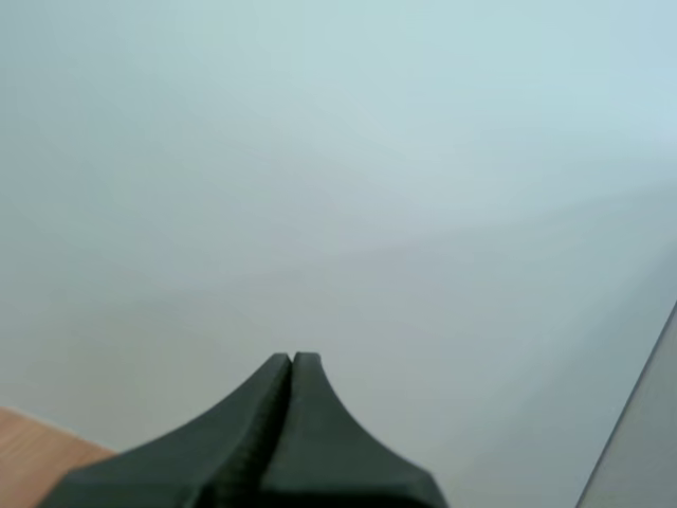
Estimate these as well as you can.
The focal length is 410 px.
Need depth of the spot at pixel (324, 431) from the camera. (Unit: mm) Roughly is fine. 70 millimeters.
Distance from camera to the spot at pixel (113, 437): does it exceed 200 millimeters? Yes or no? Yes.
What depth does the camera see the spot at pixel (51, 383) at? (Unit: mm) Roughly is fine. 474 millimeters.
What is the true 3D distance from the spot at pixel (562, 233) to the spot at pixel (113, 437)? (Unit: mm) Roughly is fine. 591 millimeters.
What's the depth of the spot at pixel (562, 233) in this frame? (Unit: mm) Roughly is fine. 494 millimeters.
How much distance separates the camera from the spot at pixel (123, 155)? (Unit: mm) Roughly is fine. 454 millimeters.
